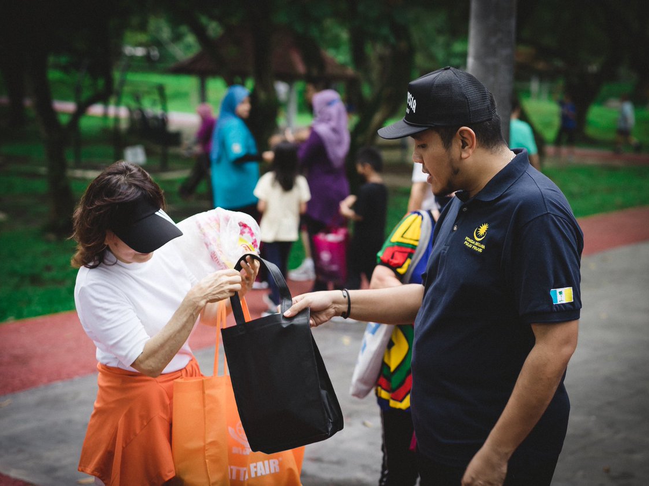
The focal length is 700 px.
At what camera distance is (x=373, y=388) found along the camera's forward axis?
3.63 m

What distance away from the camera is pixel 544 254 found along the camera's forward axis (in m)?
1.90

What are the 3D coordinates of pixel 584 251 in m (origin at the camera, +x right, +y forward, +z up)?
(4.07, 10.95, -0.13)

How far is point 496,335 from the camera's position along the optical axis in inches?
81.4

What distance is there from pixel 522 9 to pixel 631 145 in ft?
57.5

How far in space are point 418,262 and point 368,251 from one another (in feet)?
11.6

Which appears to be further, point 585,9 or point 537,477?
point 585,9

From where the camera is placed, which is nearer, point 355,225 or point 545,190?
point 545,190

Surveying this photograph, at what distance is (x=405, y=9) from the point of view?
10455mm

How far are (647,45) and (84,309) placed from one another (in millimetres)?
25441

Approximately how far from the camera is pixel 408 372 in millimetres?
3255

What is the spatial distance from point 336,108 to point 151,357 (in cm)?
604

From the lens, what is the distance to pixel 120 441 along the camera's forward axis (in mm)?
2522

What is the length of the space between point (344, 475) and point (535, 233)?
2793mm

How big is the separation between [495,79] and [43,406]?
155 inches

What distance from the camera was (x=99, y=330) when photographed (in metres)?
2.45

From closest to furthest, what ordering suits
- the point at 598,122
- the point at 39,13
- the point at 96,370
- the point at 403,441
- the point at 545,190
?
the point at 545,190 → the point at 403,441 → the point at 96,370 → the point at 39,13 → the point at 598,122

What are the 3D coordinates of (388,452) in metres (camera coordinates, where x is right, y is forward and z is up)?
(0.31, 3.37, -1.01)

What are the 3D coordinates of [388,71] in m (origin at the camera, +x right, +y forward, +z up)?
(1.45, 15.93, 3.92)

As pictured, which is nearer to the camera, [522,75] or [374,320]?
[374,320]

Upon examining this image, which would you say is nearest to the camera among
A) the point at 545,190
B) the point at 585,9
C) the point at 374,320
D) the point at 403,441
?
the point at 545,190

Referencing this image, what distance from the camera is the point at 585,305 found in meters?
7.93

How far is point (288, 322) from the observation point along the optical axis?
7.35 ft
